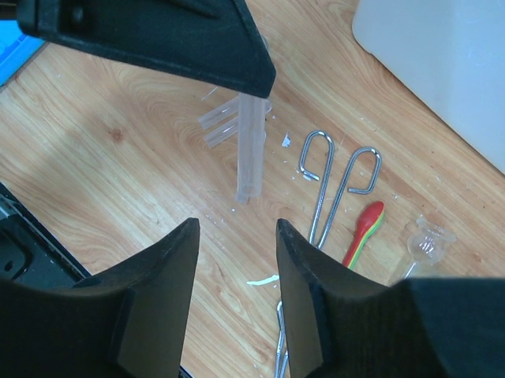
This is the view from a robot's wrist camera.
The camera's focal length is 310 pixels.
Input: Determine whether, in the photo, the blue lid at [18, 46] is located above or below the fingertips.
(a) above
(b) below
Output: (a) above
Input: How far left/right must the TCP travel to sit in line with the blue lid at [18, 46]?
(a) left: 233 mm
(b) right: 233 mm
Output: (a) left: 233 mm
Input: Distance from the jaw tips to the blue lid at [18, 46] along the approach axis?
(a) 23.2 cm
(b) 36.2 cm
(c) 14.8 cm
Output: (a) 23.2 cm
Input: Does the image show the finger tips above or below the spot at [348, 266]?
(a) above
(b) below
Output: (a) above
